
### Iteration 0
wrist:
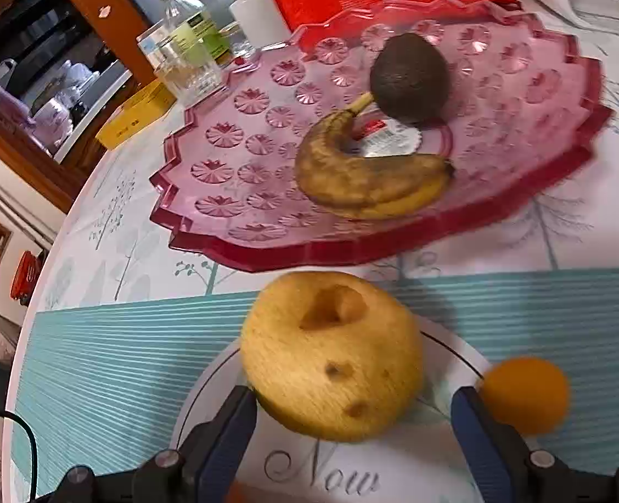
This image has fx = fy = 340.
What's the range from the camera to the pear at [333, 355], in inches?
Roughly 3.9 in.
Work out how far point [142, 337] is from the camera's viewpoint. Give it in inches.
Roughly 9.1 in.

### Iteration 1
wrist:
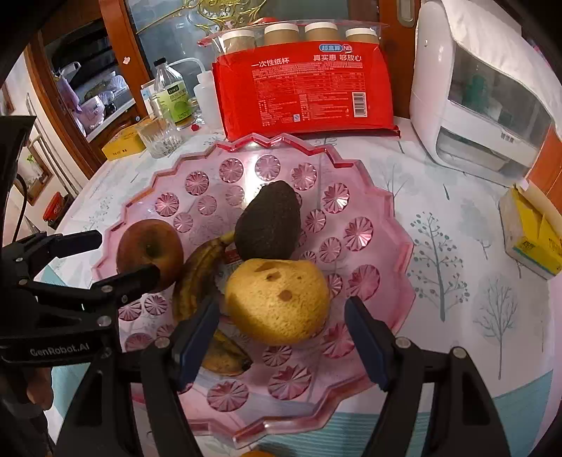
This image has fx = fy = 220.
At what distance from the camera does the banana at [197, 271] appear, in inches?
Roughly 7.0 in.
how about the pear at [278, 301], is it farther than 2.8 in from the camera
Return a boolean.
True
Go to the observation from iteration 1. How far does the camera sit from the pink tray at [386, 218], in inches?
Roughly 5.8 in.

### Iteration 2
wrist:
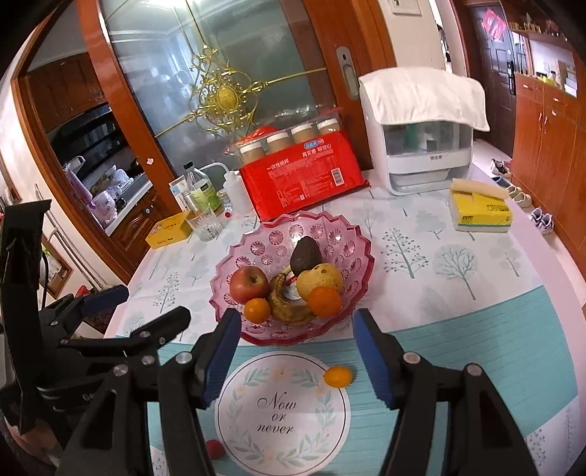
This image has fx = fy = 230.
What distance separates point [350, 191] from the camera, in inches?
Roughly 23.3 in.
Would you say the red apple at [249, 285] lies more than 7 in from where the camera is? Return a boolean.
True

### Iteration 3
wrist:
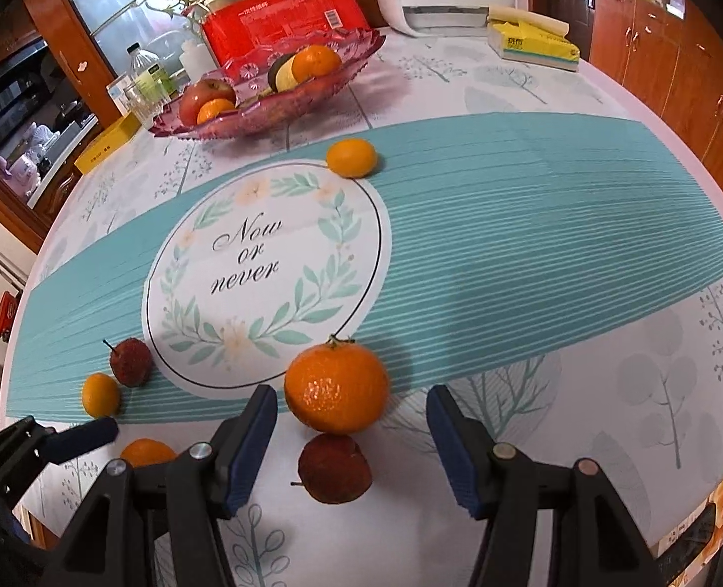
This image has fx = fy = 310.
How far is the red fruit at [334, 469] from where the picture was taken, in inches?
Roughly 4.1 in.
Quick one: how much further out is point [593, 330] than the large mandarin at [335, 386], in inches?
Roughly 1.0 in.
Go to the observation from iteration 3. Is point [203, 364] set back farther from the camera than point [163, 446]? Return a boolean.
True
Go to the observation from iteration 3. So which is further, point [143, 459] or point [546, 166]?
Point [546, 166].
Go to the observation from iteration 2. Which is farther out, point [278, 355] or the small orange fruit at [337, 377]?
Point [278, 355].
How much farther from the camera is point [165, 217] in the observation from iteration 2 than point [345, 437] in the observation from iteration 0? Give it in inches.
63.8 in.
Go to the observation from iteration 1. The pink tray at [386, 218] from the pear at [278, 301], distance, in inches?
Roughly 4.0 in.
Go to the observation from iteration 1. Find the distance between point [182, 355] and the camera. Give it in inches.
Roughly 2.7 in.
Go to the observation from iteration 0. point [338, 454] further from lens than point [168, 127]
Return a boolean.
False
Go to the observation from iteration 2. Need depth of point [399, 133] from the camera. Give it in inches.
Roughly 16.1 in.
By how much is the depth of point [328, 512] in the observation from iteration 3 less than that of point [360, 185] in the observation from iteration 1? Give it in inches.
2.0 in.
